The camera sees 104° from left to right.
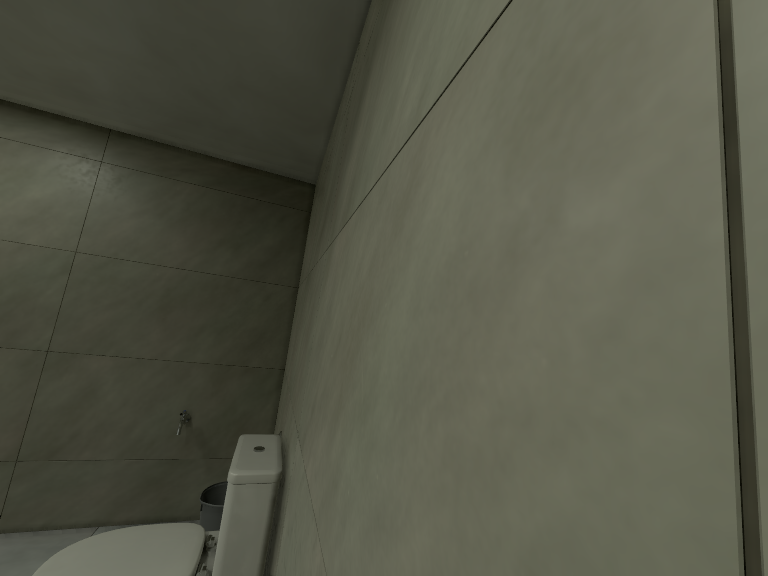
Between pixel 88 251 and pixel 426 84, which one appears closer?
pixel 426 84

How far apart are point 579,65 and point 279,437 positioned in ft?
5.053

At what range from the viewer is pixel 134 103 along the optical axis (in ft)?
5.563

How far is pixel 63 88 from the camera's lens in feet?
5.397

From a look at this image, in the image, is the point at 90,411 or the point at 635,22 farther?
the point at 90,411

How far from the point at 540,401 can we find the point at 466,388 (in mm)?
60

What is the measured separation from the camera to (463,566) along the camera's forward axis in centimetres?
17.7

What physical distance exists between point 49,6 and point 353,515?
2039 millimetres

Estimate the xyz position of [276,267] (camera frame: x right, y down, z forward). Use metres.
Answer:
(-0.794, -0.151, 2.239)

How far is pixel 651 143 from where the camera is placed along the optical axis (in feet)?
0.390

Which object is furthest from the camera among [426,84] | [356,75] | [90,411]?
[90,411]

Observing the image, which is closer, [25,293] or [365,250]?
[365,250]

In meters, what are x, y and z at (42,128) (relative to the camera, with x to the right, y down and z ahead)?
(-2.094, -0.978, 1.858)

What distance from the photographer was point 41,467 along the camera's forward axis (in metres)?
1.707

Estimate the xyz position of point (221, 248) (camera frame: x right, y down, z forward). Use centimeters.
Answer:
(-114.0, -27.7, 212.8)

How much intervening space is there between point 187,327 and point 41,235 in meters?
0.957

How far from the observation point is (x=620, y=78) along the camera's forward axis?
5.34 inches

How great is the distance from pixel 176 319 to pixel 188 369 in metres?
0.338

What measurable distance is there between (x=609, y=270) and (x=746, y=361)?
1.94 inches

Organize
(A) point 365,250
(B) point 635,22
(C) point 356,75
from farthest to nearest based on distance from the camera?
(C) point 356,75 → (A) point 365,250 → (B) point 635,22

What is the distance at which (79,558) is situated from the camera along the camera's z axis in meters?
0.996

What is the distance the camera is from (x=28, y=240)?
178.5cm

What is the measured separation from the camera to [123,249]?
193.6cm
